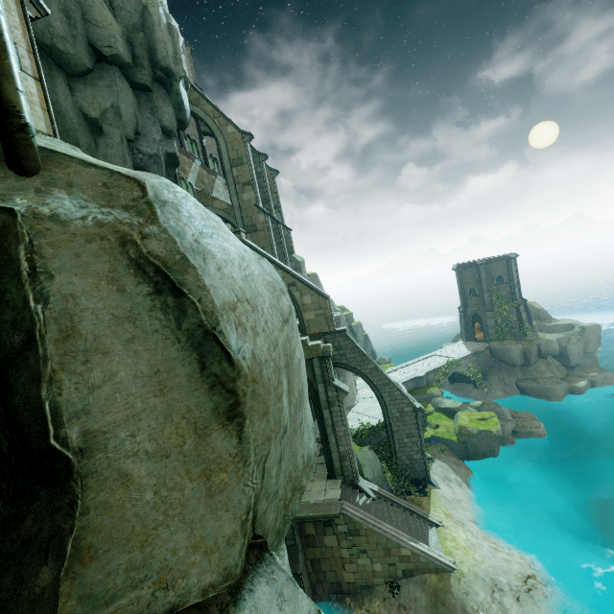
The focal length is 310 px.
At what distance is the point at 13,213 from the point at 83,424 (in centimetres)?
76

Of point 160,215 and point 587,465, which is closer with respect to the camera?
point 160,215

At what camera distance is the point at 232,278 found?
157cm

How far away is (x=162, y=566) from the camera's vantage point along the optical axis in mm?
1020

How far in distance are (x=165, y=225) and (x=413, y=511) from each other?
68.6ft

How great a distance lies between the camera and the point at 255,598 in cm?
126

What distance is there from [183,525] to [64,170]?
150 cm

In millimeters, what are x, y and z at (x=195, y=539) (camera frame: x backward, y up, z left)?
(-1113, -844, 405)

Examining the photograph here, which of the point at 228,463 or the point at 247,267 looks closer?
the point at 228,463

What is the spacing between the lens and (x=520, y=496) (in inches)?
832

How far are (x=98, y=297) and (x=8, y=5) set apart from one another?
35.3 ft

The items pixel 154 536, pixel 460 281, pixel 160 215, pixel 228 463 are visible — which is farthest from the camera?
pixel 460 281

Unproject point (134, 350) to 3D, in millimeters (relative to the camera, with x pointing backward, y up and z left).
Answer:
(-1154, -164, 647)

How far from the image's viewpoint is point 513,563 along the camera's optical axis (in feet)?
50.5

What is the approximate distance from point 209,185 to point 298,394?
30.2m

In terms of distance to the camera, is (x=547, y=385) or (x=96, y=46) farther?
(x=547, y=385)

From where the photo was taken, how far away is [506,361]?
33.9 m

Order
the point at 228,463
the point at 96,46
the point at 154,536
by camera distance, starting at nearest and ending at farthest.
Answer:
the point at 154,536
the point at 228,463
the point at 96,46

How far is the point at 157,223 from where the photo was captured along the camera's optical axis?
4.40 ft

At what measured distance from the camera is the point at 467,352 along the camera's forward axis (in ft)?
112

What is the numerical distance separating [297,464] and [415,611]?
60.2ft

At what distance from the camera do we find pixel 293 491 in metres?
1.96

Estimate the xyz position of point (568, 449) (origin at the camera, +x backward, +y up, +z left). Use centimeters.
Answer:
(-2636, -1223, -2245)
